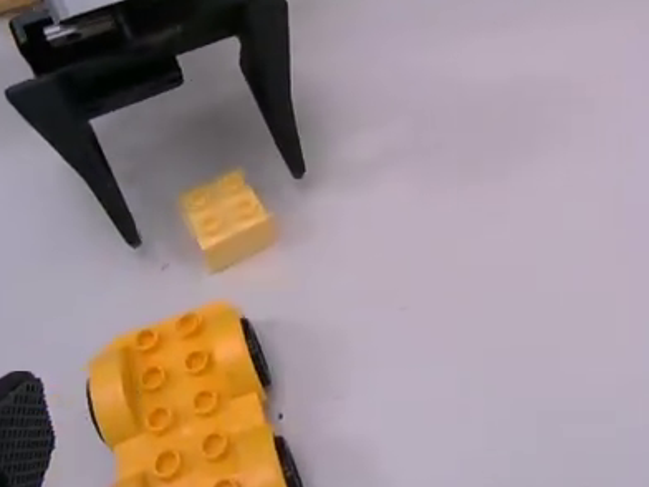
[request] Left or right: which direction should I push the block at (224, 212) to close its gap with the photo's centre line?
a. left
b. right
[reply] b
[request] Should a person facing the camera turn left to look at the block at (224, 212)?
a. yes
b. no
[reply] b
